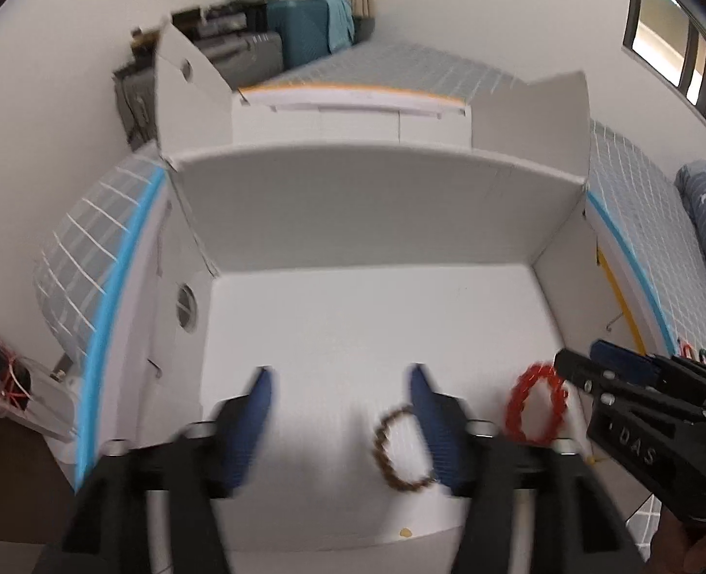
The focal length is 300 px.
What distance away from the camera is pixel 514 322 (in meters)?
0.247

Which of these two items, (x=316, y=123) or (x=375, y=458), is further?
(x=316, y=123)

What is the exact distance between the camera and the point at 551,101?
8.58 inches

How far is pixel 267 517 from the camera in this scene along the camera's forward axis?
146 millimetres

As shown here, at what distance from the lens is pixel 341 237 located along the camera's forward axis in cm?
23.0

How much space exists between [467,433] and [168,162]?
204 mm

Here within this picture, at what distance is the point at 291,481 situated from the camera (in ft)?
0.532

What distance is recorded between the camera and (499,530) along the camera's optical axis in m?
0.039

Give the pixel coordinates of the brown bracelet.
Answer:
(381, 443)

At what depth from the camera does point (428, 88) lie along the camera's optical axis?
2.211ft

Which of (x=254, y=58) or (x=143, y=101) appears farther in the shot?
(x=254, y=58)

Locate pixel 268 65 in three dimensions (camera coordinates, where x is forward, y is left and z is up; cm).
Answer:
(66.5, 23.2, 64.4)

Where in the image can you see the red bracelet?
(517,400)

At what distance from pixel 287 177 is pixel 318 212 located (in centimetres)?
3.7

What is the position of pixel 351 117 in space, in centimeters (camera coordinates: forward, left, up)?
(35.9, 0.0, 23.0)

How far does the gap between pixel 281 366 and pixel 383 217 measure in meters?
0.133

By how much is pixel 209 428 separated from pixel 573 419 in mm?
281

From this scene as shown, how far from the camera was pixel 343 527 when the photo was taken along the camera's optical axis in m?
0.147

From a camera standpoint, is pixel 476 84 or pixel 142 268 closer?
pixel 142 268
